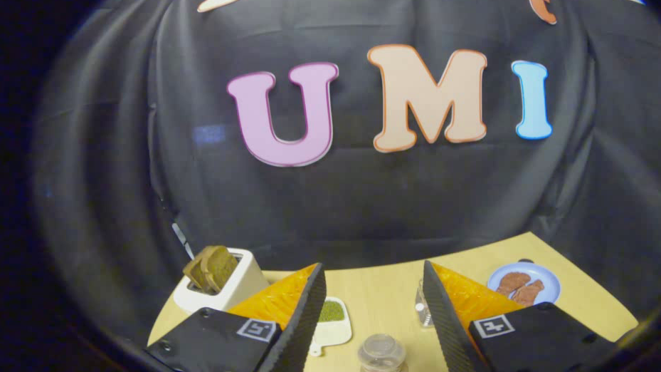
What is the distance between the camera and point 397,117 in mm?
568

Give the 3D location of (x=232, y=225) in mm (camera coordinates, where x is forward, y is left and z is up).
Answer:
(693, 318, -143)

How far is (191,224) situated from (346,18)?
0.861m

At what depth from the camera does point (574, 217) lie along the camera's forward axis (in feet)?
2.071

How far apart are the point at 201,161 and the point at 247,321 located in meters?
0.670

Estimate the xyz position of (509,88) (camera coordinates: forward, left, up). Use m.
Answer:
(0.517, -0.549, 0.358)

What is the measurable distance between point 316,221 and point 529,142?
770 mm

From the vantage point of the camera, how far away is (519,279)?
38.8 cm

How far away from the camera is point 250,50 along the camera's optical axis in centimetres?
51.7

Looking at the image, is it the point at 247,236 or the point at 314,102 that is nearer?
the point at 314,102

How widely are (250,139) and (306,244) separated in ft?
1.273

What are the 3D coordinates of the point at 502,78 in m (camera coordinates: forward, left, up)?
(0.508, -0.520, 0.391)

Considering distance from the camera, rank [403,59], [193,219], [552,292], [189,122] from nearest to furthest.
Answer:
[552,292] → [403,59] → [189,122] → [193,219]

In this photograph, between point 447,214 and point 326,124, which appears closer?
point 326,124

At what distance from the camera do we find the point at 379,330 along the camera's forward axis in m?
0.374

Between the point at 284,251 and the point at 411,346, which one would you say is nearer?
the point at 411,346

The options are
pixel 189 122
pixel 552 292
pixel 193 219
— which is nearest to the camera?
pixel 552 292

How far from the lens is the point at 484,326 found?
2.18 inches

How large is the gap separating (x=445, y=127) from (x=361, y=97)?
249mm

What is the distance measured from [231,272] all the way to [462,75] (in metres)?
0.798

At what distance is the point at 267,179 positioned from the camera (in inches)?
25.20

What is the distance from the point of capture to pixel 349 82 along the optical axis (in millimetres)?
544

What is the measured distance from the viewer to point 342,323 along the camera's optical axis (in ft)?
1.286
